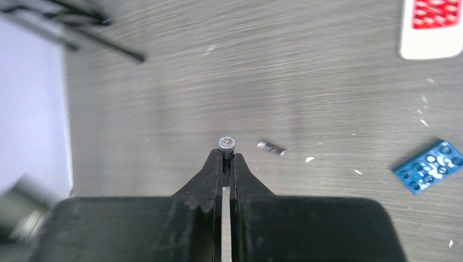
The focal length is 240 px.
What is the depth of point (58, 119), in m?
0.614
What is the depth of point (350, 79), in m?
0.313
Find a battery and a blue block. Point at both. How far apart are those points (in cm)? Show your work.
Battery: pixel (226, 143), depth ≈ 12.5 cm
Blue block: pixel (432, 166), depth ≈ 26.4 cm
Gap in the image plane ≈ 23.1 cm
Depth gap = 26.4 − 12.5 = 13.9 cm
Distance = √(gap in the image plane² + depth gap²) = √(23.1² + 13.9²) = 27.0 cm
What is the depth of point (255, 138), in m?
0.376
